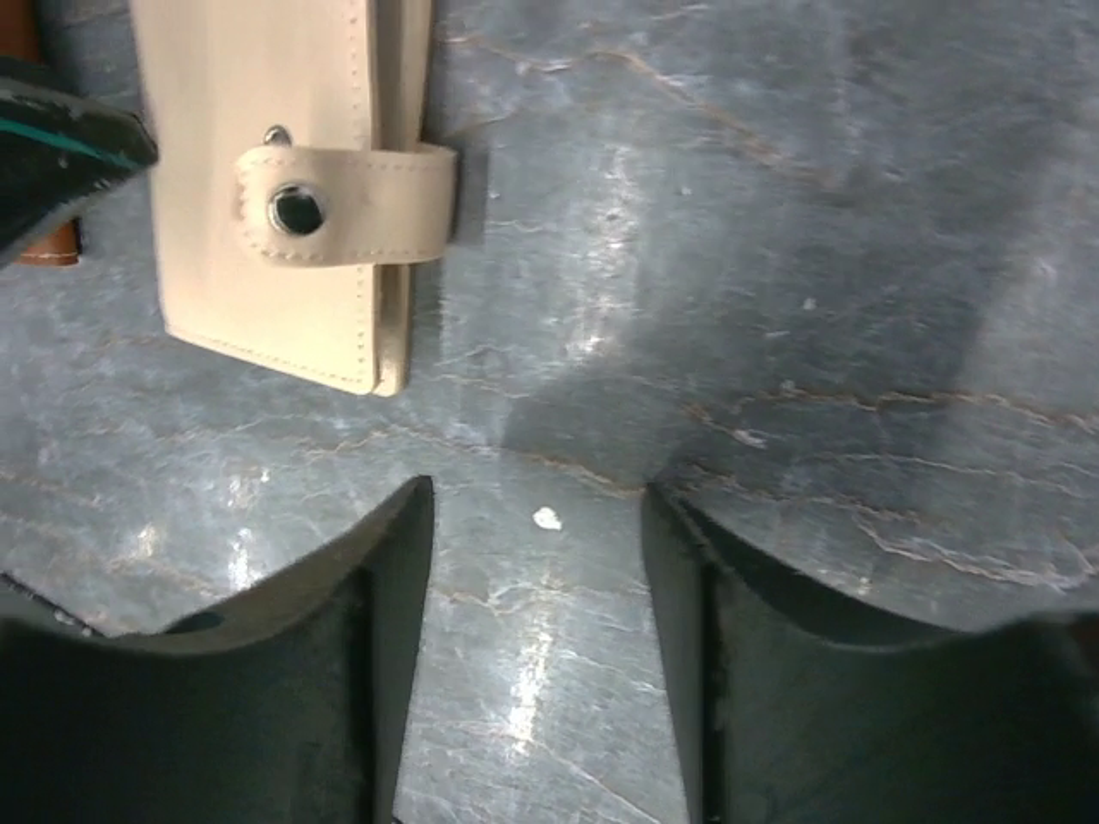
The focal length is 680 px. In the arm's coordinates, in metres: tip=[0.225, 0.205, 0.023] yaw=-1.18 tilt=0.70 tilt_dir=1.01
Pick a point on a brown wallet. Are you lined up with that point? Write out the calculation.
Brown wallet: at (59, 249)
Going straight down, the gripper lands at: (562, 470)
Error right in the image ≈ -0.165 m
Error up in the image ≈ 0.046 m
Image right, in the arm's axes = (cos(yaw), sin(yaw)) = (cos(-1.18), sin(-1.18)) = (0.381, -0.925)
Image up, in the arm's axes = (-sin(yaw), cos(yaw)) = (0.925, 0.381)
Move = error right · image right + error up · image up = -0.165 · (0.381, -0.925) + 0.046 · (0.925, 0.381) = (-0.020, 0.170) m
Goal = tip + move = (0.225, 0.205) + (-0.020, 0.170) = (0.205, 0.375) m
Length of the move = √((-0.020)² + 0.170²) = 0.171 m
Lined up (within 0.02 m)? 0.171 ≥ 0.02, so no
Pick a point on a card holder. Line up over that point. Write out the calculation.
Card holder: at (299, 189)
Going straight down, the gripper lands at: (562, 470)
Error right in the image ≈ -0.034 m
Error up in the image ≈ 0.064 m
Image right, in the arm's axes = (cos(yaw), sin(yaw)) = (cos(-1.18), sin(-1.18)) = (0.381, -0.925)
Image up, in the arm's axes = (-sin(yaw), cos(yaw)) = (0.925, 0.381)
Move = error right · image right + error up · image up = -0.034 · (0.381, -0.925) + 0.064 · (0.925, 0.381) = (0.046, 0.056) m
Goal = tip + move = (0.225, 0.205) + (0.046, 0.056) = (0.271, 0.261) m
Length of the move = √(0.046² + 0.056²) = 0.072 m
Lined up before moving (within 0.02 m)? 0.072 ≥ 0.02, so no
